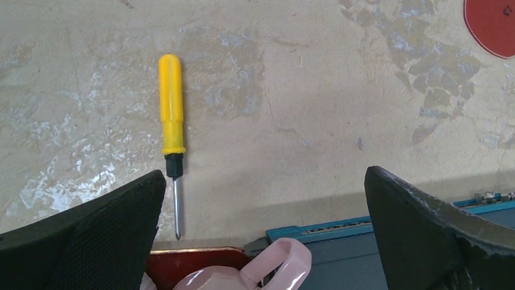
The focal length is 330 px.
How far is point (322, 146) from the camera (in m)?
0.30
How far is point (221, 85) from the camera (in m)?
0.29
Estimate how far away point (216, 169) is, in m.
0.28
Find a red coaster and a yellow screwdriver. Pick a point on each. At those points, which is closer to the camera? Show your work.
Red coaster: at (496, 12), depth ≈ 35.0 cm
Yellow screwdriver: at (172, 111), depth ≈ 26.3 cm
Comparison: 26.3 < 35.0
Answer: yellow screwdriver
